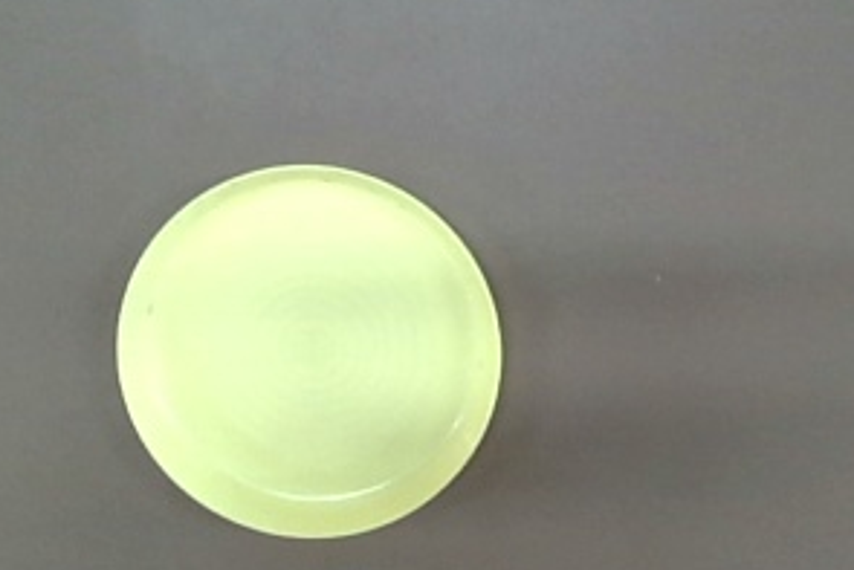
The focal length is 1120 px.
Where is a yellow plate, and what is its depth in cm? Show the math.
Pixel: (305, 331)
Edge pixels: (120, 351), (499, 351)
Size in the image = 499 - 120 = 379 px
Physical size ≈ 18.4 cm
Depth = focal length * physical size / size in the image = 1120 * 18.4 / 379 = 54.4 cm
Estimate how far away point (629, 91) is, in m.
0.539
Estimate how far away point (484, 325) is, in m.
0.542
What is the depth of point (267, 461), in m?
0.562
